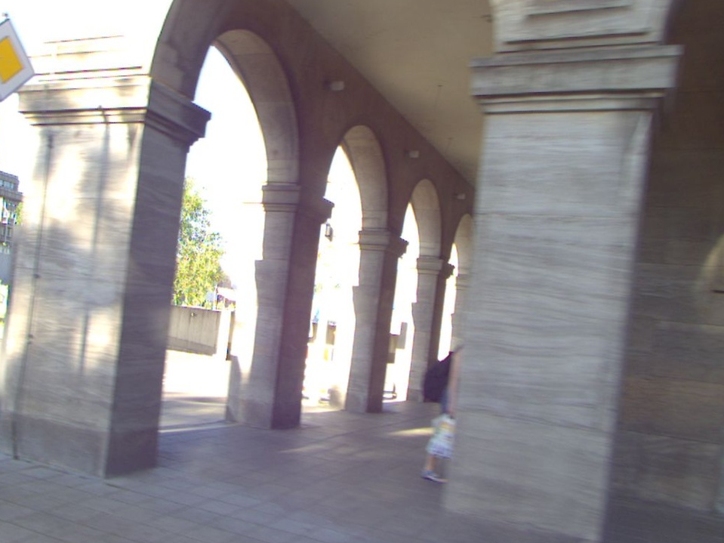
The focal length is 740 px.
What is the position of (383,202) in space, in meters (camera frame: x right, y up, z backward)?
(0.32, 1.11, -13.03)

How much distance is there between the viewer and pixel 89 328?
19.1 ft

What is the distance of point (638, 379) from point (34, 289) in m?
5.75

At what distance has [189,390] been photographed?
1381 centimetres

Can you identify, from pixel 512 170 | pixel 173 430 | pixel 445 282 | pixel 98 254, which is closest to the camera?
pixel 512 170

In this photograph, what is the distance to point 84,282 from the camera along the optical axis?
19.4 ft

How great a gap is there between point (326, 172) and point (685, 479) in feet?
18.5

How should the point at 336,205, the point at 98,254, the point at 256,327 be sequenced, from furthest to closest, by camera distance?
1. the point at 336,205
2. the point at 256,327
3. the point at 98,254

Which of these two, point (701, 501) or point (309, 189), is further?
point (309, 189)

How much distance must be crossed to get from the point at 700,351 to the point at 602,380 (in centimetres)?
355

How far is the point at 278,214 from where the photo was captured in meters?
9.76

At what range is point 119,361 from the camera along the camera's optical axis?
5696 mm

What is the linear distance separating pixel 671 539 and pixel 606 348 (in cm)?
267

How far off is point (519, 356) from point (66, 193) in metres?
3.83

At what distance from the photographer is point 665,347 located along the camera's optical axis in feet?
25.1

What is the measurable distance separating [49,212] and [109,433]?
6.22 ft

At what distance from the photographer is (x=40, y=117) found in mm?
6147

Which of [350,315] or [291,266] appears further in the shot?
[350,315]

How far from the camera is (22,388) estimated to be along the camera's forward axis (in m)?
5.99

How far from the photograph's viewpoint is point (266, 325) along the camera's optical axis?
9.59 m

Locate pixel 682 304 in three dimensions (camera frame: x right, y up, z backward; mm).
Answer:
(3024, -327, -7617)

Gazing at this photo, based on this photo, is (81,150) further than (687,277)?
No

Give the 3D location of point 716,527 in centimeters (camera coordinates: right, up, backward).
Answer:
(312, -220, -695)
